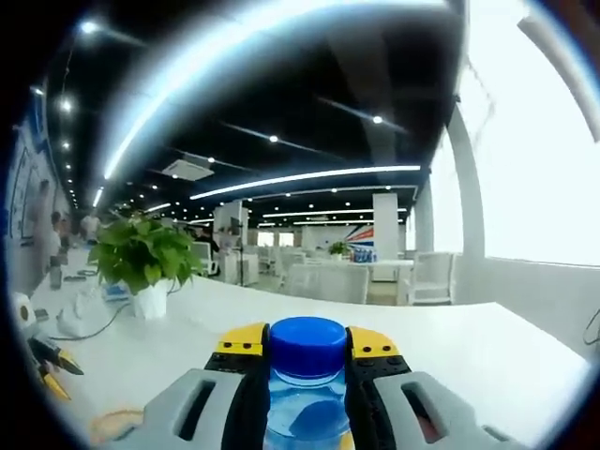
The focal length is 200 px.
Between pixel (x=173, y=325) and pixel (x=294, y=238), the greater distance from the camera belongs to pixel (x=294, y=238).
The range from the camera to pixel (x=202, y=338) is 0.40 m.
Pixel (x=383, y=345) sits 0.07 m from the camera.
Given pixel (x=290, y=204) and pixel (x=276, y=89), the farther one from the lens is pixel (x=290, y=204).
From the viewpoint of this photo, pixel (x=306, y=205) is 5.11 m away.
